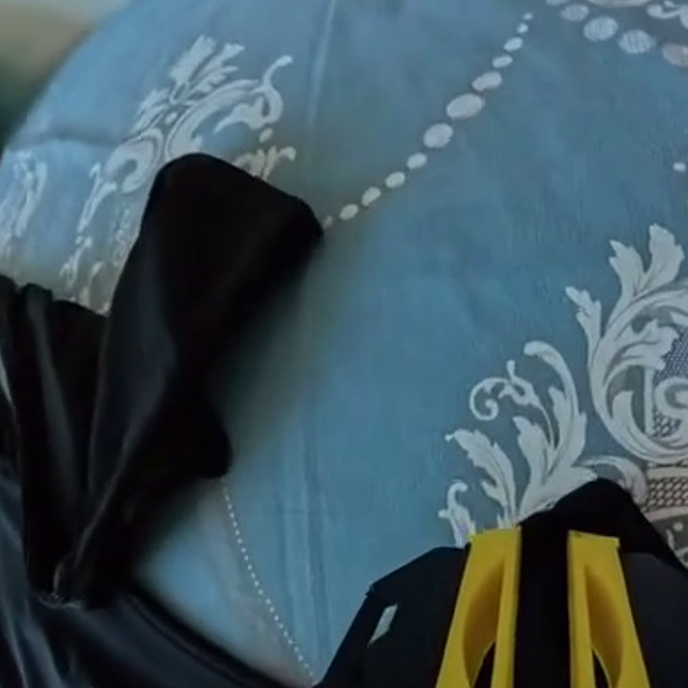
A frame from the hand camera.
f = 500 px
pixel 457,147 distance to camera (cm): 24
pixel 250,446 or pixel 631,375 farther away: pixel 250,446
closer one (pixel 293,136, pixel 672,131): pixel 672,131
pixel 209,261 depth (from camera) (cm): 27
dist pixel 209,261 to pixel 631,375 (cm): 21
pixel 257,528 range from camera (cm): 24
